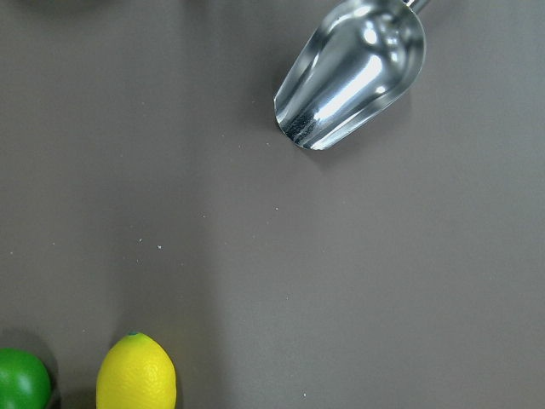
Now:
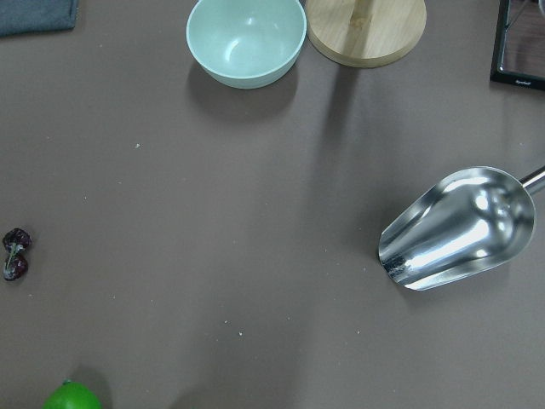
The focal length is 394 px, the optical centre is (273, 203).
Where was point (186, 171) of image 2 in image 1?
[37, 90]
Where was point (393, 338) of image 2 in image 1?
[313, 203]
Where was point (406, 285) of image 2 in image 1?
[313, 147]
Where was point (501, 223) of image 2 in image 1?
[393, 54]
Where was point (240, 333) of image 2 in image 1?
[159, 246]
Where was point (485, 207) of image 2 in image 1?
[375, 40]
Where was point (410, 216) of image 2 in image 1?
[300, 70]
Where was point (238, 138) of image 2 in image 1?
[85, 33]
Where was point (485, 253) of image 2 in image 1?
[384, 89]
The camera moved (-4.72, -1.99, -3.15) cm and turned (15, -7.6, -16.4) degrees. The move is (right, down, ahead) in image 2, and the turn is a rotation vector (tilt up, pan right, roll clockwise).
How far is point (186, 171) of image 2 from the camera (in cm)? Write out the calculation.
In image 1: (37, 90)
Lens distortion: small
With the camera's turn undone = (37, 90) rotated by (-15, 7.6, 16.4) degrees = (135, 151)
Parallax in x = 135 - 186 = -51 px
Pixels from centre = 135 - 273 = -138 px
Depth = (focal length · move right - pixels from centre · move ahead) / parallax = (394 · (-4.72) - (-138) · (-3.15)) / (-51) = (-1859.68 - 434.7) / (-51) = -2294.38 / (-51) = 45.0 cm
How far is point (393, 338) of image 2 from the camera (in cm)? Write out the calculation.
In image 1: (313, 203)
Lens distortion: small
With the camera's turn undone = (313, 203) rotated by (-15, 7.6, 16.4) degrees = (352, 329)
Parallax in x = 352 - 393 = -41 px
Pixels from centre = 352 - 273 = 79 px
Depth = (focal length · move right - pixels from centre · move ahead) / parallax = (394 · (-4.72) - 79 · (-3.15)) / (-41) = (-1859.68 - (-248.85)) / (-41) = -1610.83 / (-41) = 39.3 cm
